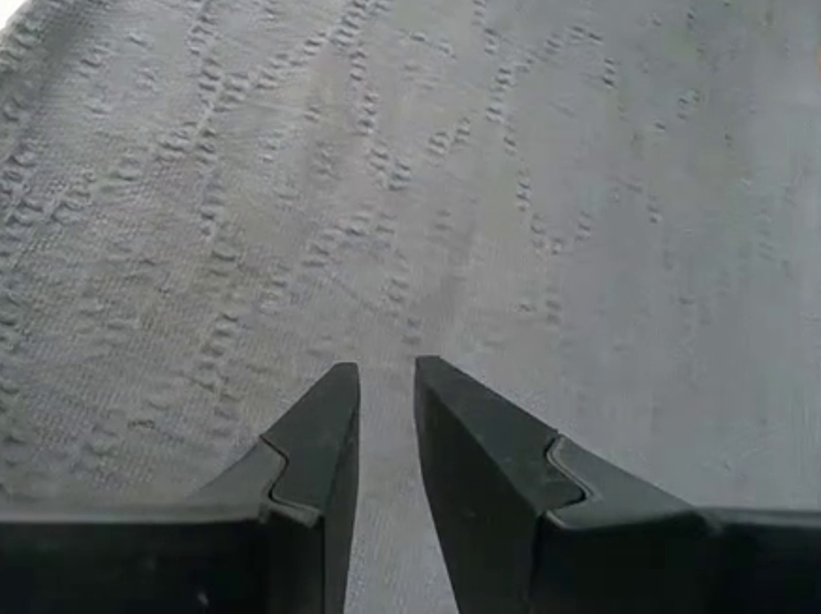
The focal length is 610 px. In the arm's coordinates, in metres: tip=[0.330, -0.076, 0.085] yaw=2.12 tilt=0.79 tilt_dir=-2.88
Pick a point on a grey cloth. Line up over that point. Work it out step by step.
Grey cloth: at (294, 154)
Spot straight below the gripper: (292, 453)
Gap right in the picture ≈ -0.004 m
Gap up in the picture ≈ 0.108 m
Picture right, in the arm's axes = (cos(yaw), sin(yaw)) = (cos(2.12), sin(2.12)) = (-0.522, 0.853)
Picture up, in the arm's axes = (-sin(yaw), cos(yaw)) = (-0.853, -0.522)
Move = gap right · picture right + gap up · picture up = -0.004 · (-0.522, 0.853) + 0.108 · (-0.853, -0.522) = (-0.090, -0.060) m
Target = tip + move = (0.330, -0.076) + (-0.090, -0.060) = (0.240, -0.136) m
Length of the move = √((-0.090)² + (-0.060)²) = 0.108 m
Lined up already (within 0.02 m)? 0.108 ≥ 0.02, so no
